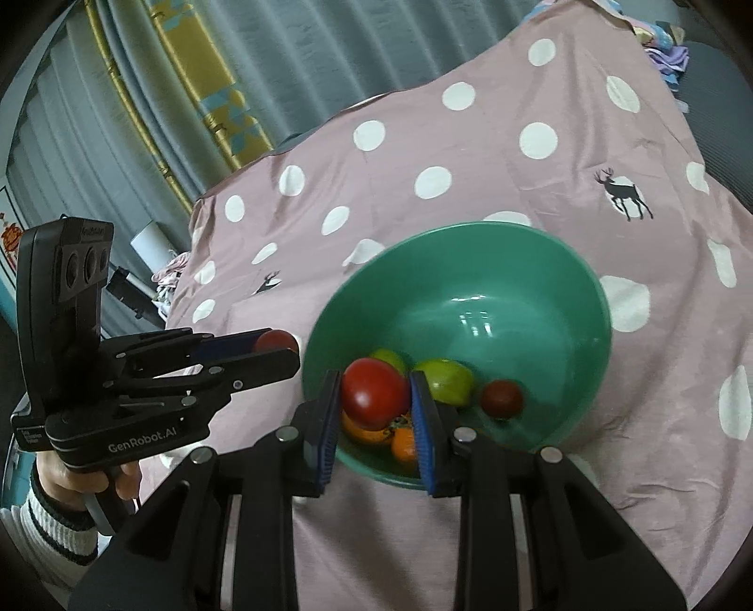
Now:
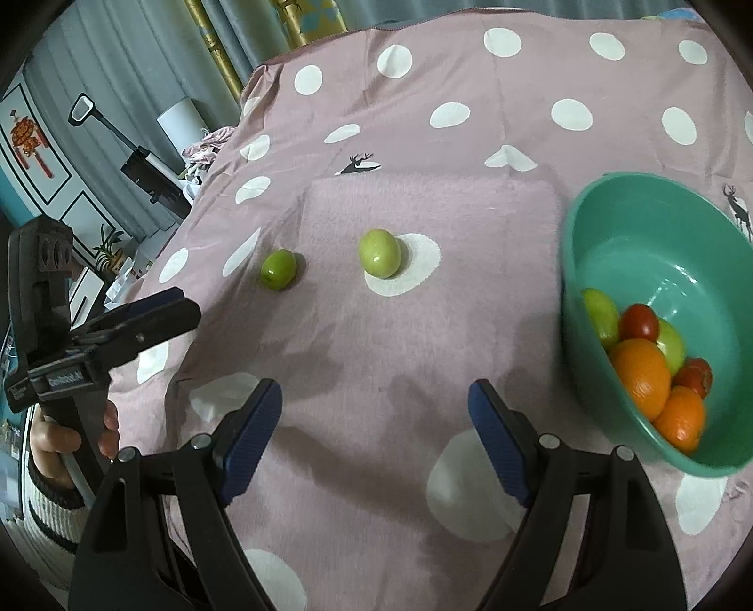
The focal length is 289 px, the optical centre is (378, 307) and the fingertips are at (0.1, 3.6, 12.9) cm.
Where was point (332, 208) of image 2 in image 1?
[243, 324]
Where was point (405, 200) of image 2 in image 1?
[285, 310]
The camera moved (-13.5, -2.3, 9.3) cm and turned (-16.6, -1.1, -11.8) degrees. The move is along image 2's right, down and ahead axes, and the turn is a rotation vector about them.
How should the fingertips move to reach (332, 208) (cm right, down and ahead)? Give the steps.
Same point in image 1: (243, 324)
Lens distortion: too large to triangulate
Depth ~ 30.7 cm
Right of the camera ~ -5.1 cm
Down from the camera ~ -11.1 cm
Offset = (right, down, depth) - fingertips = (-5.1, -11.1, 30.7) - (0.1, 3.6, 12.9) = (-5.2, -14.7, 17.8) cm
Is that point where the fingertips would close? no
